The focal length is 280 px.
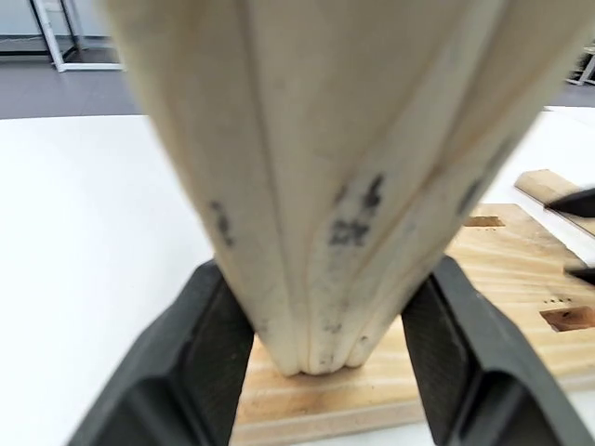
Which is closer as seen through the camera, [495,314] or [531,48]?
[531,48]

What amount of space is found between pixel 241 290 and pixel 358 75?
0.046 meters

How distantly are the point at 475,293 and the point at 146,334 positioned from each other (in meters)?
0.070

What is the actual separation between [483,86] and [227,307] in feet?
0.198

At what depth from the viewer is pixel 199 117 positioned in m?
0.037

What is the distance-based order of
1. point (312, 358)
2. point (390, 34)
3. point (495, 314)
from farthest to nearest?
point (312, 358) → point (495, 314) → point (390, 34)

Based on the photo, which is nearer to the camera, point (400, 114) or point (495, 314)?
point (400, 114)

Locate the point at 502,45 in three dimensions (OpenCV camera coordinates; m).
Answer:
(0.023, -0.023, 0.033)

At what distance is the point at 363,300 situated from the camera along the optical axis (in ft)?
0.207

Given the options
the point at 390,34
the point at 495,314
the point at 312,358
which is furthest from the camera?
the point at 312,358

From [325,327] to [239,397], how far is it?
0.090 ft

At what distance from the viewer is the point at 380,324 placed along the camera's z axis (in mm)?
77

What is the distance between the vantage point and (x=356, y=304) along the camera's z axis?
0.209 feet

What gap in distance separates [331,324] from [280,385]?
0.050 meters

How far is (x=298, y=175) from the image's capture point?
4.2 cm

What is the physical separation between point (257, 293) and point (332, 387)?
0.070 metres

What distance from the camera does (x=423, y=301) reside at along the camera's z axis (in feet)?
0.213

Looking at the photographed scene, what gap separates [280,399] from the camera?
0.343ft

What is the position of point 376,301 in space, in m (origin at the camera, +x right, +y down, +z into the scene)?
(0.016, 0.015, 0.065)

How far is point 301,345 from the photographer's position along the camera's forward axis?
79 mm

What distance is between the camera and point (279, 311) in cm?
6.5

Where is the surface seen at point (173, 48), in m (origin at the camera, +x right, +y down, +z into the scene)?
(-0.015, -0.021, 0.032)
